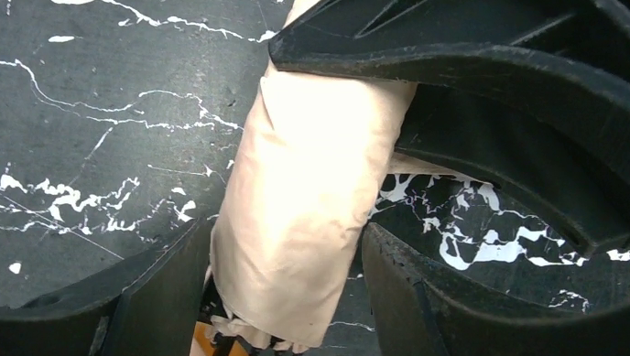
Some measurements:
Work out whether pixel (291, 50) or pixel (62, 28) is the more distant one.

pixel (62, 28)

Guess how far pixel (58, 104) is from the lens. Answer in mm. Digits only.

167

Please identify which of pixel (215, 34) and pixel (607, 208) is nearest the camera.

pixel (607, 208)

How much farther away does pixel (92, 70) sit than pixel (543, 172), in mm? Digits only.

28

